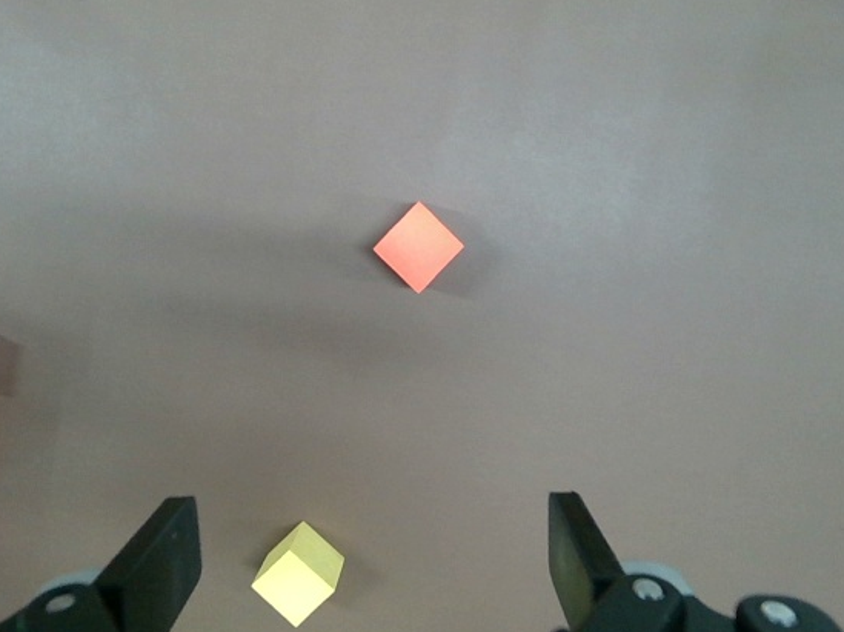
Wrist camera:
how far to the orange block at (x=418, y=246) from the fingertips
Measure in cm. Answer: Approximately 39.4 cm
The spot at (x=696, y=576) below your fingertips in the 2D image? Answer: Yes
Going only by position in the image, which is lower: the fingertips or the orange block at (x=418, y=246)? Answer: The fingertips
